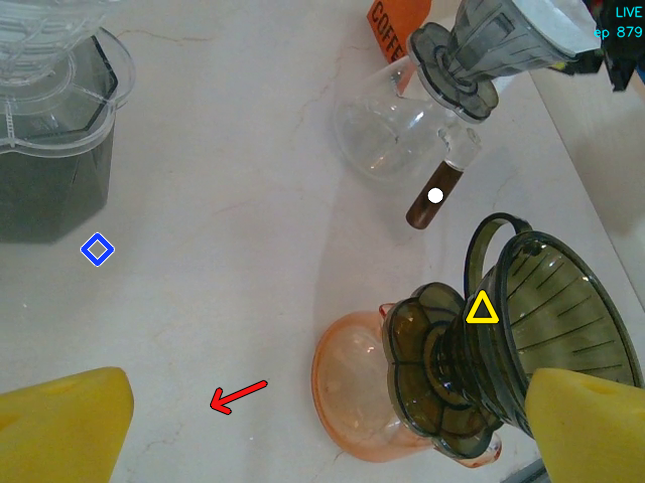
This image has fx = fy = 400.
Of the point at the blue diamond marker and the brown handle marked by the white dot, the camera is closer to the point at the blue diamond marker.
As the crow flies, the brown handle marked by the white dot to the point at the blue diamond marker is 254 mm.
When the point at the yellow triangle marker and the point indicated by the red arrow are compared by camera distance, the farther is the point indicated by the red arrow.
